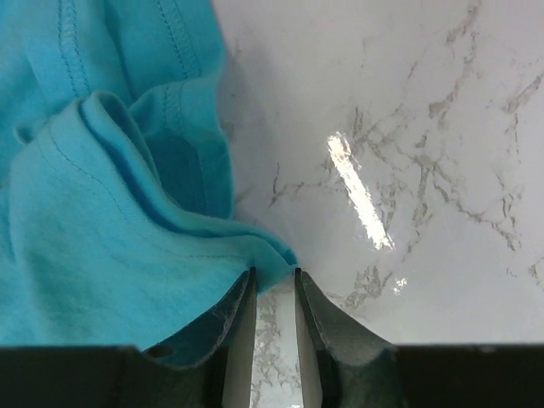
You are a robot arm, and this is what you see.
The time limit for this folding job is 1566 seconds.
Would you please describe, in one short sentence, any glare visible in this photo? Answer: There is a bright streak of reflected light right of centre, with a small bright spot below it.
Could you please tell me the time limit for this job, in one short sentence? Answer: The time limit for this job is 1566 seconds.
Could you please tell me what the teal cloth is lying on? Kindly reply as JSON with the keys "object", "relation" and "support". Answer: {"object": "teal cloth", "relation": "on", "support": "white surface with grey marble-like veins"}
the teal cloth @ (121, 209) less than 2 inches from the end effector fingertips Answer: no
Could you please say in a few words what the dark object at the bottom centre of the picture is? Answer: The gripper's two black fingers
